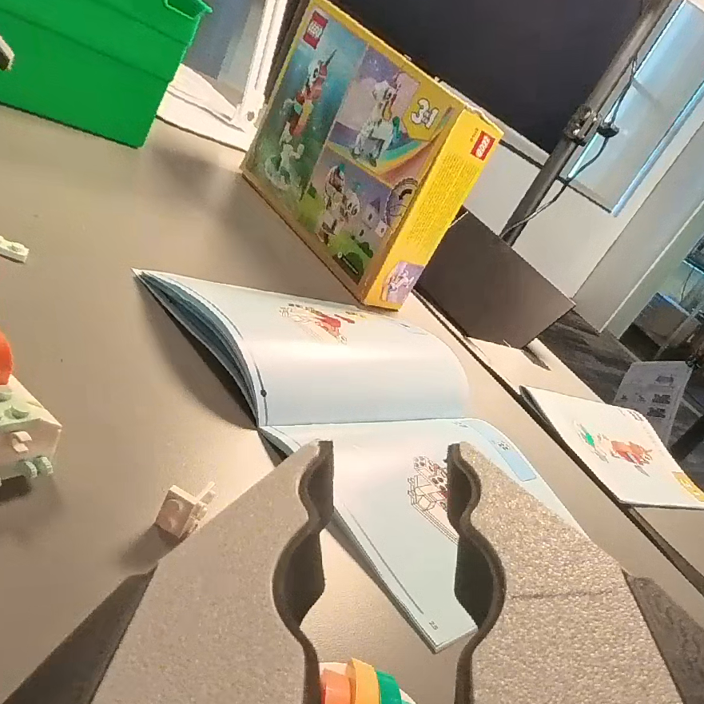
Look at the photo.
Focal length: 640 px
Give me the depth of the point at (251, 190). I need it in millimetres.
589 millimetres.
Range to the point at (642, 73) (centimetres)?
468.7 centimetres.
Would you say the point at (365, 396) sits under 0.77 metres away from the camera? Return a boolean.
True
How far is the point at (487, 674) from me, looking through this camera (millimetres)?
71 millimetres.
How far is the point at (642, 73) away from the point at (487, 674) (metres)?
5.306 metres.
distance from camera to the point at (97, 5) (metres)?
0.454 metres.
